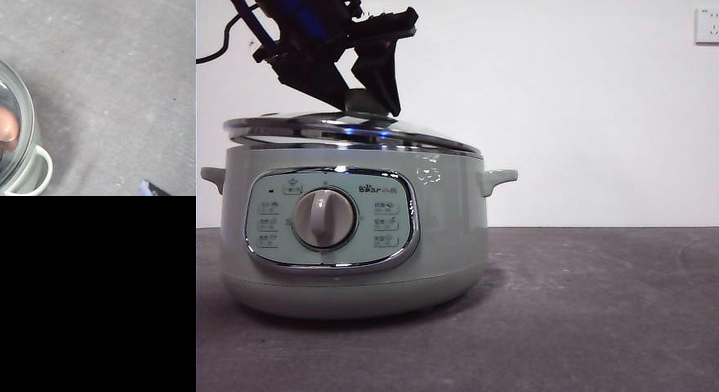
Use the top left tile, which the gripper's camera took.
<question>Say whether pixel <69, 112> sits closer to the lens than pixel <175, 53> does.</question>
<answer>Yep</answer>
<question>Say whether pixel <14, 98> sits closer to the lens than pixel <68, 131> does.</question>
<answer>Yep</answer>
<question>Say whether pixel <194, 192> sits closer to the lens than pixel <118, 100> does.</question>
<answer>Yep</answer>
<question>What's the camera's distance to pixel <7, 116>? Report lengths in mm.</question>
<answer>459</answer>
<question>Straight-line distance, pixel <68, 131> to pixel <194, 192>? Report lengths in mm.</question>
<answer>216</answer>
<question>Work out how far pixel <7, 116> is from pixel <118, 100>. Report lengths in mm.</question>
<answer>210</answer>
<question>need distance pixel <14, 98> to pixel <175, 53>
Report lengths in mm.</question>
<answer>349</answer>
